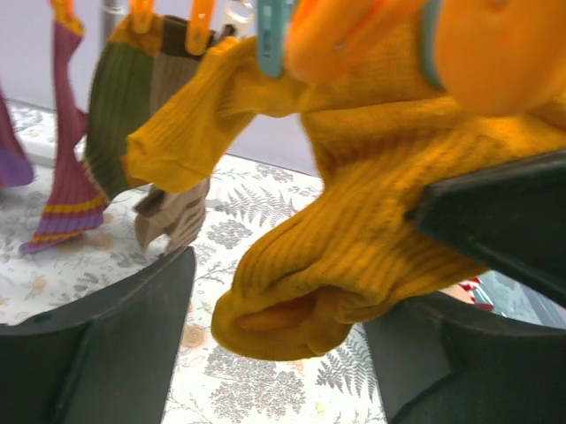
- Is the sock located at (387,136) to the right of the tool center point of the end effector?
- yes
- Compared with the sock located at (387,136), is the orange clip located at (197,41) further right or left in the photo?
- left
- On screen, relative to the sock located at (387,136), is the orange clip located at (197,41) up or down?
- up
